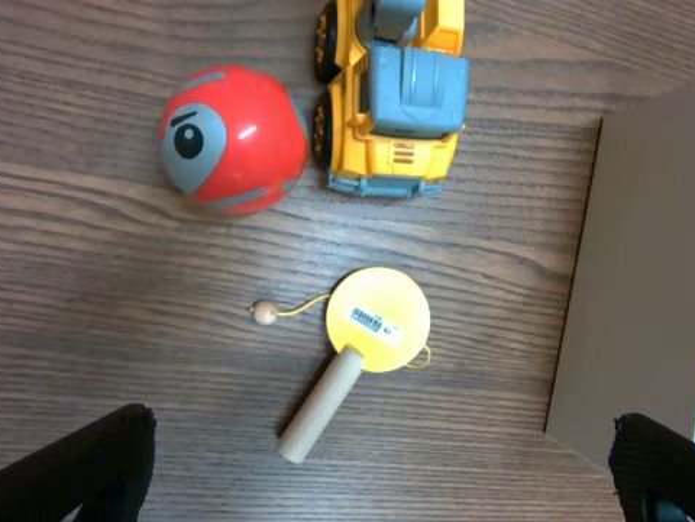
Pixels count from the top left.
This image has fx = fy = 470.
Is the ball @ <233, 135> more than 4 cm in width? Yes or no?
yes
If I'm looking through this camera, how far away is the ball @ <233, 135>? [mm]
167
